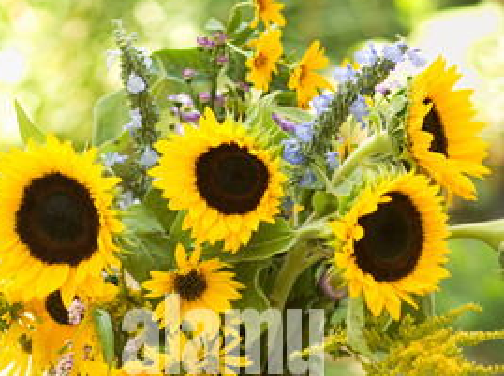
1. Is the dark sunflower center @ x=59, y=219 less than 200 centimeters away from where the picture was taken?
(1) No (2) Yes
2
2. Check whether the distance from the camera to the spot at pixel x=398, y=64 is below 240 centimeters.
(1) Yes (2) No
1
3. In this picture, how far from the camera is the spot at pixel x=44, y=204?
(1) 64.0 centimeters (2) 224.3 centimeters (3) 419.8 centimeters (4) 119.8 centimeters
4
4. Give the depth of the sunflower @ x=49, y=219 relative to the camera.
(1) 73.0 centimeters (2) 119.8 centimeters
2
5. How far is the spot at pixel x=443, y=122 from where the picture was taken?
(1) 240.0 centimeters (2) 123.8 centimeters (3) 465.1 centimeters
2
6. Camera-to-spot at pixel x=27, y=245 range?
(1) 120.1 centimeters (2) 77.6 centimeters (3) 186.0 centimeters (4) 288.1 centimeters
1
